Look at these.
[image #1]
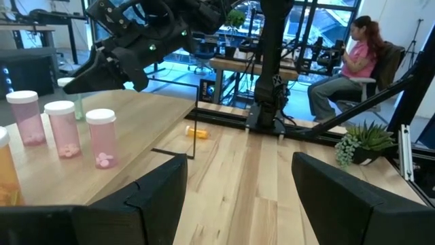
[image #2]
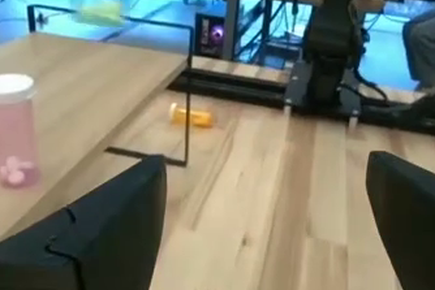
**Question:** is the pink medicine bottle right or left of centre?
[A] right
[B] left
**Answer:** B

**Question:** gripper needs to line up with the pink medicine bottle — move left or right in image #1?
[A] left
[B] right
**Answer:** A

